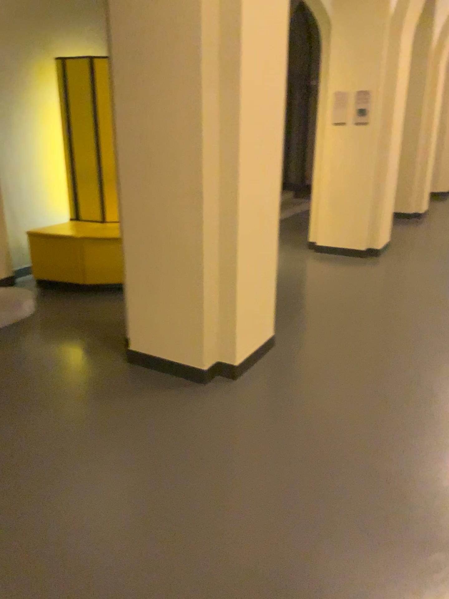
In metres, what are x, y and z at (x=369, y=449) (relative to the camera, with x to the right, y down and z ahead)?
(0.66, 0.71, 2.27)

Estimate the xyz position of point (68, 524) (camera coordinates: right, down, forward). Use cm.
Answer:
(-57, 85, 183)

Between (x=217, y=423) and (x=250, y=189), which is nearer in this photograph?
(x=217, y=423)

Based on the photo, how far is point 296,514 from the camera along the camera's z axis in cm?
189

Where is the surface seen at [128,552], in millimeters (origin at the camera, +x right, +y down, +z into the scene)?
(-326, 890, 1720)

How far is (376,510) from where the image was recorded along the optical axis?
1.91m

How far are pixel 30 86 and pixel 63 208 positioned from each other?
1069 millimetres

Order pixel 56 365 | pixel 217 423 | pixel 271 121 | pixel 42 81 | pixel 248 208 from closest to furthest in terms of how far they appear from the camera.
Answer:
pixel 217 423
pixel 248 208
pixel 271 121
pixel 56 365
pixel 42 81

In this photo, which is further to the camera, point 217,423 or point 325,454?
point 217,423

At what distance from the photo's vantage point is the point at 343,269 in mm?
4910

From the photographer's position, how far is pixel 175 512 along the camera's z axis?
1895 mm

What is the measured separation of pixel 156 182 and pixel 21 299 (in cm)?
196

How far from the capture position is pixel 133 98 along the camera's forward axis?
100 inches

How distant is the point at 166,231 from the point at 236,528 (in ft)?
4.91

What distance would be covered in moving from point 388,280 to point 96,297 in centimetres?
261

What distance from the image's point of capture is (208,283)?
8.63ft

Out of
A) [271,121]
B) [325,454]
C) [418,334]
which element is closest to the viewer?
[325,454]

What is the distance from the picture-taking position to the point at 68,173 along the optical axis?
4609mm

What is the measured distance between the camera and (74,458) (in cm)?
219

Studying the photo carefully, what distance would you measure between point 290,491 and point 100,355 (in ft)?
5.20

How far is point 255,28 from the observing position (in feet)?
8.22

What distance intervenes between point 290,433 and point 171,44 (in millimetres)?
1922
